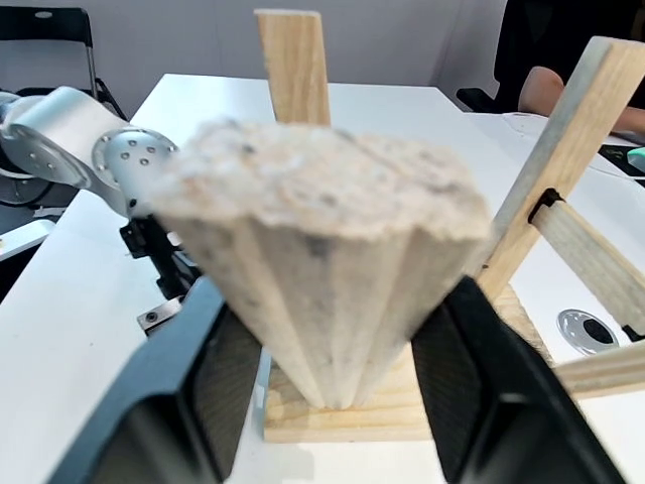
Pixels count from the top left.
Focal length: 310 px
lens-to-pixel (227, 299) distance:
63 mm.
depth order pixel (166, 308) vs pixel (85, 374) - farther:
Pixel (85, 374).
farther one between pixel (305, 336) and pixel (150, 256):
Pixel (150, 256).
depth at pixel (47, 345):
253 mm.
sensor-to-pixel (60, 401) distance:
225 mm.
